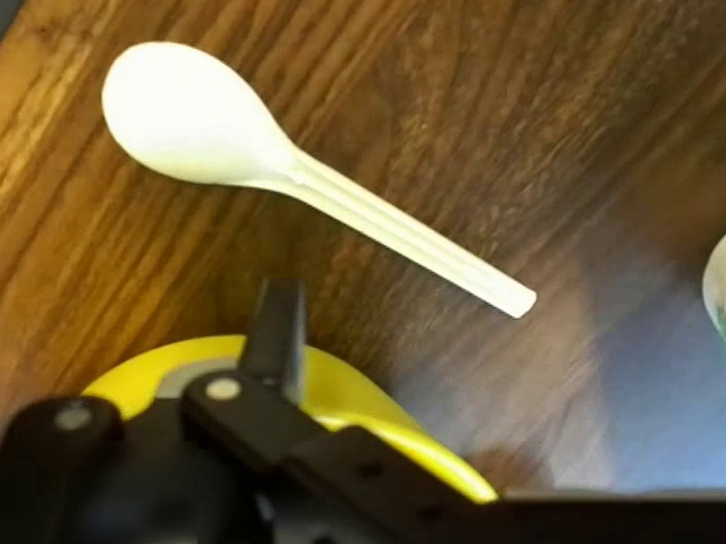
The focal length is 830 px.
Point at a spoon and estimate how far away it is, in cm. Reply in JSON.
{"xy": [187, 116], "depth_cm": 22.5}
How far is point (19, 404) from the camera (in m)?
0.273
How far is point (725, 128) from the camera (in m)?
0.258
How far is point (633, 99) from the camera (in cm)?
24.8
